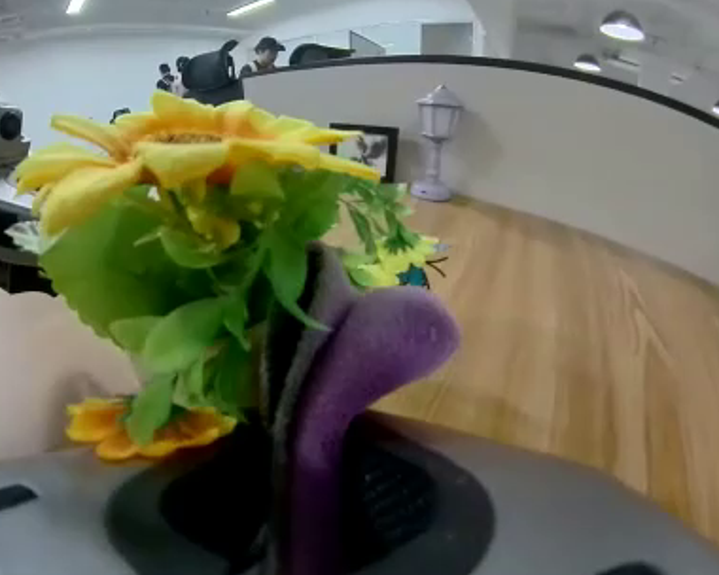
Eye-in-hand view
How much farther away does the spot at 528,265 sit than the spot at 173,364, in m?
0.252
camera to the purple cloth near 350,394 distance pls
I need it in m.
0.089
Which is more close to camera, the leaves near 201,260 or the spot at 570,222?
leaves near 201,260
